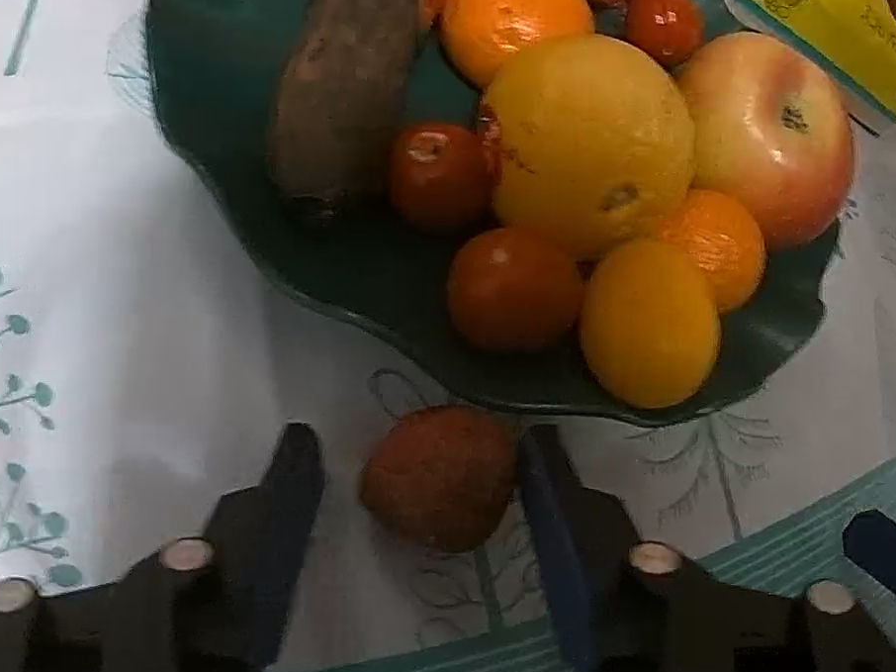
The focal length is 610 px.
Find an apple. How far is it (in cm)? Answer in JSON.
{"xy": [771, 134], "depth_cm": 14.4}
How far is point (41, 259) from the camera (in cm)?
12.9
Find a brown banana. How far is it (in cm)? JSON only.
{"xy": [356, 54], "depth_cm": 13.4}
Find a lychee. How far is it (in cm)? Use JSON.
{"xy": [440, 477], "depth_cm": 10.9}
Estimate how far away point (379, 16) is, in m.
0.14
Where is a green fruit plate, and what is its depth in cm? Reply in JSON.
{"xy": [218, 15], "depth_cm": 15.1}
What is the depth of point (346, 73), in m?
0.13
